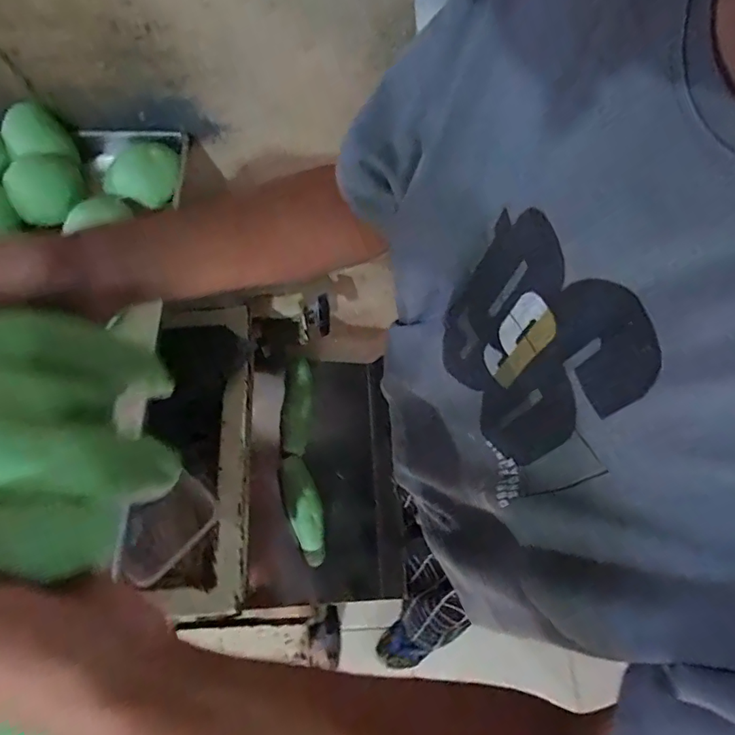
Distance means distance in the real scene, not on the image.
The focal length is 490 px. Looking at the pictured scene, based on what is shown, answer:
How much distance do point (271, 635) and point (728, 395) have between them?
56.2cm

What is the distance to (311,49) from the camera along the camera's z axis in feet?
1.71

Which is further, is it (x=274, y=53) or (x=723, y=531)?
(x=274, y=53)

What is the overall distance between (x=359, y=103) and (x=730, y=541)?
55.6cm

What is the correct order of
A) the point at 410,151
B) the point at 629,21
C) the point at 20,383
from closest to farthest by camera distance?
the point at 629,21 → the point at 20,383 → the point at 410,151

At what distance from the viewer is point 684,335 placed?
0.645 feet

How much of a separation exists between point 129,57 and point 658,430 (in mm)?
602

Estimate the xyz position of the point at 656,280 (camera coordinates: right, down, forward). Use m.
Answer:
(0.122, -0.037, 0.207)

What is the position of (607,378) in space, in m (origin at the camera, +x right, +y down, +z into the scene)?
(0.114, 0.005, 0.235)

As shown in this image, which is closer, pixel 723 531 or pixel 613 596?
pixel 723 531

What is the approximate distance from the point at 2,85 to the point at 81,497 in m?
0.57

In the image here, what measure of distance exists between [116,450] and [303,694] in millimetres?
150

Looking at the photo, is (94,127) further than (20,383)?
Yes

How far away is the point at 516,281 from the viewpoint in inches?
11.50

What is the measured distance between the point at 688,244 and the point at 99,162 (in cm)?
67.3

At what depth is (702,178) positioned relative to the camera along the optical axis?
19.4 centimetres

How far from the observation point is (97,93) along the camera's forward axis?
1.831 feet

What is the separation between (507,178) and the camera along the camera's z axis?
0.971 ft

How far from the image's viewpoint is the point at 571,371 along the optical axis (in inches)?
10.29

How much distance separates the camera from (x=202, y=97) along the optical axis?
0.56m

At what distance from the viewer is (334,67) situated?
21.13 inches

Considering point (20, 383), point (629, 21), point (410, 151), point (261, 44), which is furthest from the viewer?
point (261, 44)

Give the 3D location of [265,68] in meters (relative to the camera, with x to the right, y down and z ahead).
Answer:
(-0.111, -0.323, 0.532)
